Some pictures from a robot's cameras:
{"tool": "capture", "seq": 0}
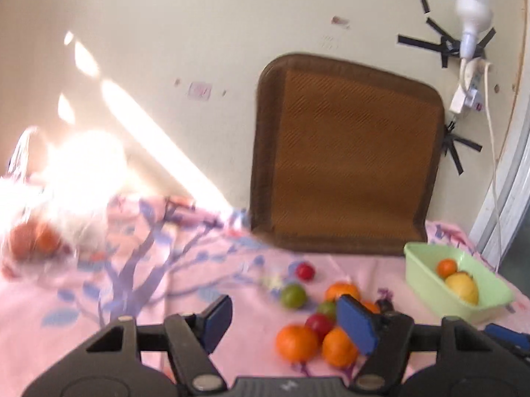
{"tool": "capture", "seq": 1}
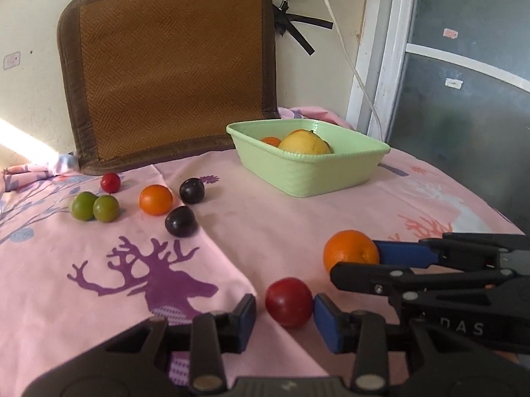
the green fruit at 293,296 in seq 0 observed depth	29.7 cm
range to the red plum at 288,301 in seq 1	14.4 cm
